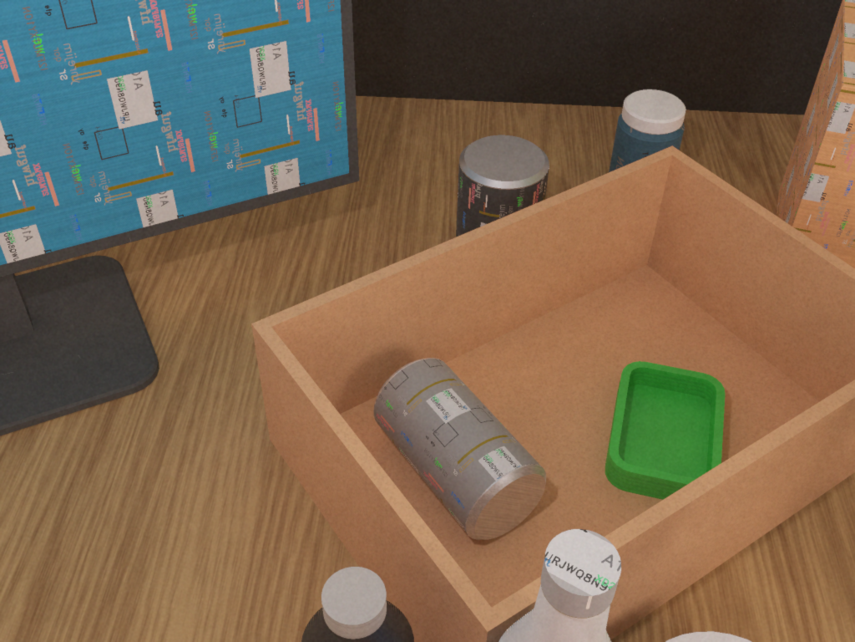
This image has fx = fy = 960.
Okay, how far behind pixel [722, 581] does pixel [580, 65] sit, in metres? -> 0.384 m farther.
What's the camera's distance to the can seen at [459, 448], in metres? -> About 0.625 m.
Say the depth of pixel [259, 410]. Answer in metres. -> It's roughly 0.731 m from the lens.
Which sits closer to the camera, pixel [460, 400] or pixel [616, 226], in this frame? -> That's pixel [460, 400].
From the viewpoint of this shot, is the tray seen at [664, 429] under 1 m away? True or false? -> True.
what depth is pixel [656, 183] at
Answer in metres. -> The camera is 0.785 m from pixel [656, 183].
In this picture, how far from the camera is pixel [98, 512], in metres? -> 0.663 m or so.
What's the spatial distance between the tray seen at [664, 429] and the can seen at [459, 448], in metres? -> Approximately 0.181 m.
